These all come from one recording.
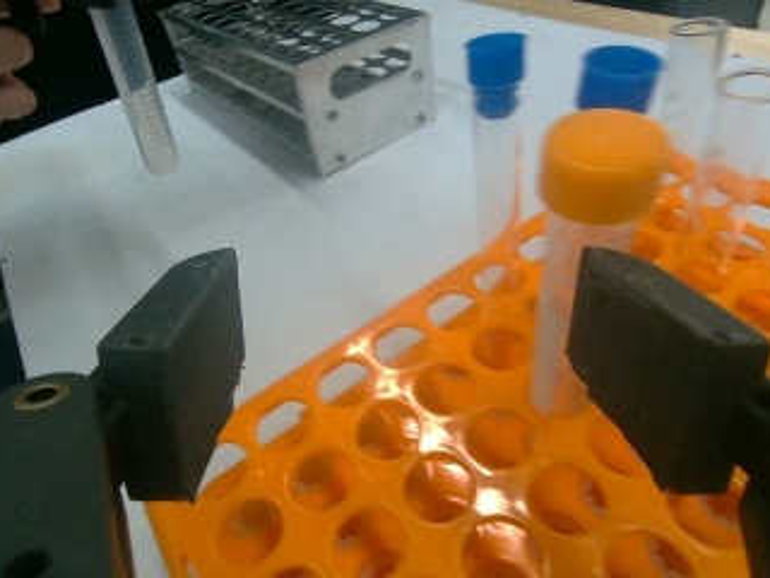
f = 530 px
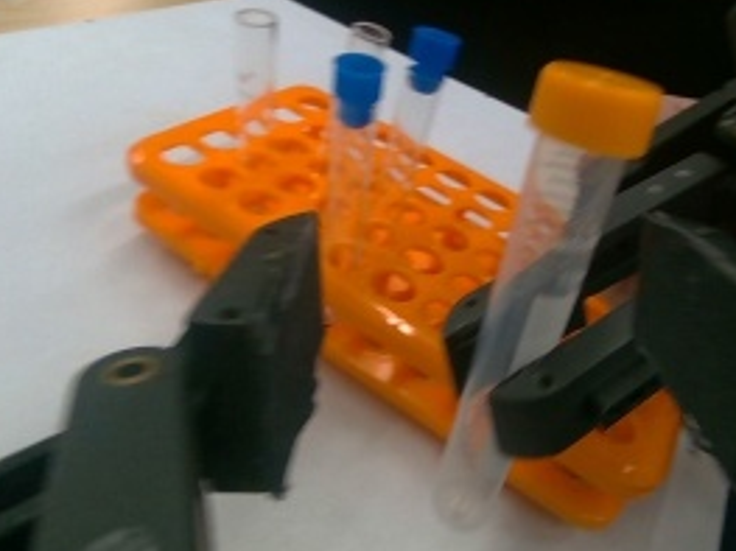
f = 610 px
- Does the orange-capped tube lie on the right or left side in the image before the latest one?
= right
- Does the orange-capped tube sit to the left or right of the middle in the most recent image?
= right
